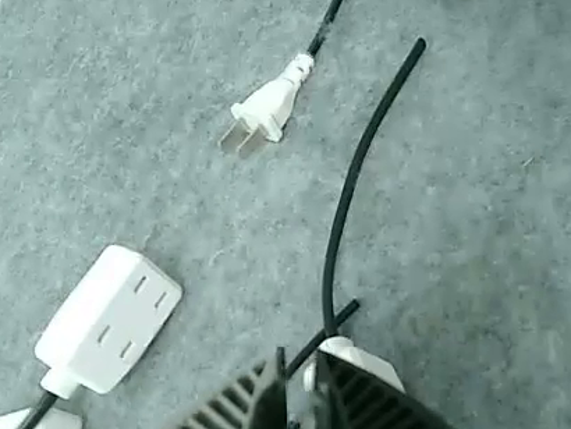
Q1. If you extend the line from the white plug at [120, 305] through the white connector at [262, 117] beyond the white connector at [262, 117], does it keep heading right or left horizontally?
a: left b: right
A1. b

Q2. Rotate the picture 90 degrees clockwise. Does the white plug at [120, 305] end up below or above the white connector at [262, 117]?
a: below b: above
A2. b

